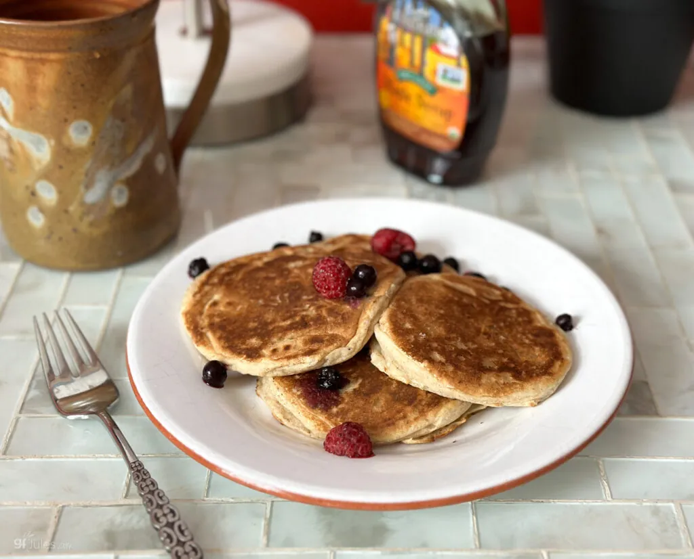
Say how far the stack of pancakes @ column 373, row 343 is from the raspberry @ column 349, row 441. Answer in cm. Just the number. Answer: 6.5
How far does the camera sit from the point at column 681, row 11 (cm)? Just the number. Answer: 80.2
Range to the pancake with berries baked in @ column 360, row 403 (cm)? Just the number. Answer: 53.9
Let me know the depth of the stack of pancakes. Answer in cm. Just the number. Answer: 56.2
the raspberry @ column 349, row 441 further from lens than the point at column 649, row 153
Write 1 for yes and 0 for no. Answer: 0
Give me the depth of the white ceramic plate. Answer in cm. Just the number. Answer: 51.3
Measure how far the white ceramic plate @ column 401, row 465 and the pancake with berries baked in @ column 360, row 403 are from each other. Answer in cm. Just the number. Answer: 4.0
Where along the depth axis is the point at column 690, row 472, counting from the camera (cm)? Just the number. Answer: 55.2
